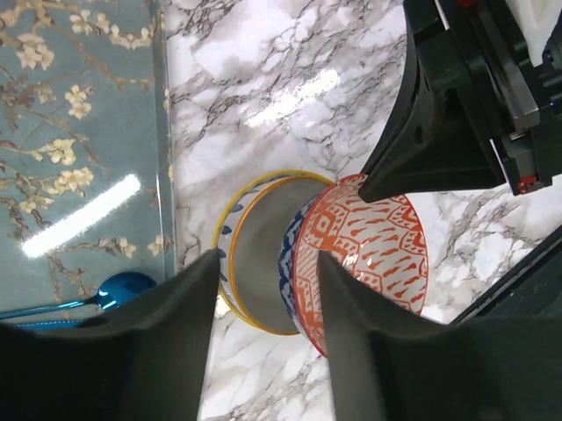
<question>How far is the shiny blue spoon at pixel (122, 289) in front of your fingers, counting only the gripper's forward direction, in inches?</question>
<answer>Approximately 1.5 in.</answer>
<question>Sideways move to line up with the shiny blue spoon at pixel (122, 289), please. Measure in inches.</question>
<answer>For the shiny blue spoon at pixel (122, 289): 4.4 in to the left.</answer>
